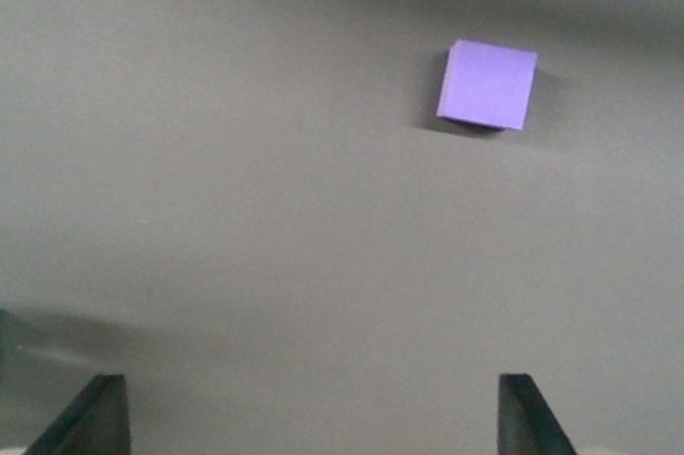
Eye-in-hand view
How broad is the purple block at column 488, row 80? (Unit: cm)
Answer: around 7 cm
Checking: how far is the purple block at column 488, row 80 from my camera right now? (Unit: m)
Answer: around 0.49 m
